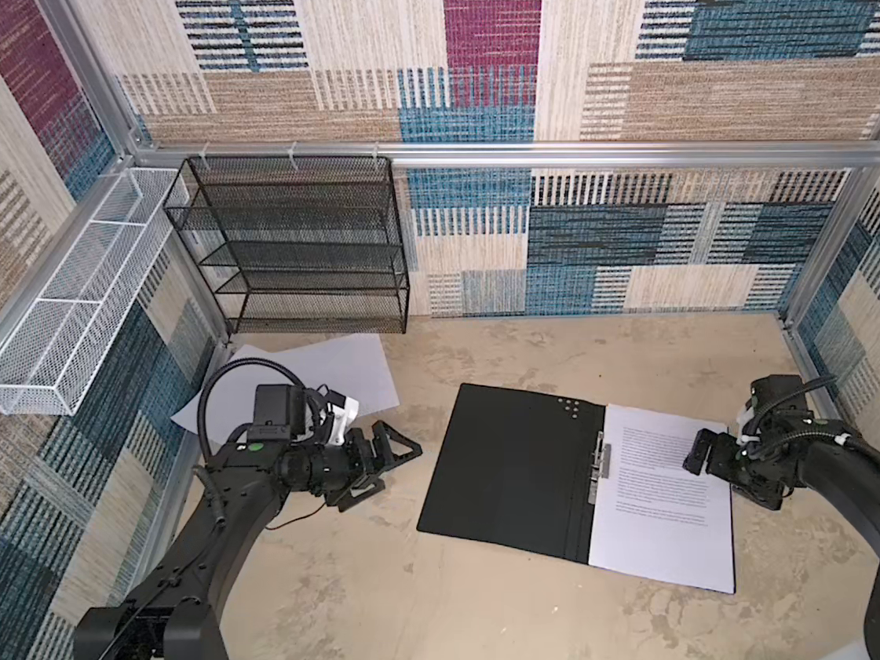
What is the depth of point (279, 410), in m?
0.686
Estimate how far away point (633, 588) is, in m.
0.884
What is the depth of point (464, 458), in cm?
102.1
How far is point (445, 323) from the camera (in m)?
1.248
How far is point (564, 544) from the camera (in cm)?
92.2
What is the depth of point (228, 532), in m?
0.519
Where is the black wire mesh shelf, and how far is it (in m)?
(282, 253), 1.138 m
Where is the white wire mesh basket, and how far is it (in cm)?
(49, 367), 71.2 cm
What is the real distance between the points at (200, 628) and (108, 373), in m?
0.635
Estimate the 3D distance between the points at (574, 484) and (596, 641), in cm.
24.8
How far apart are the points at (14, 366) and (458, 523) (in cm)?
61.4
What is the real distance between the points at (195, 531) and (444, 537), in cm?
45.9
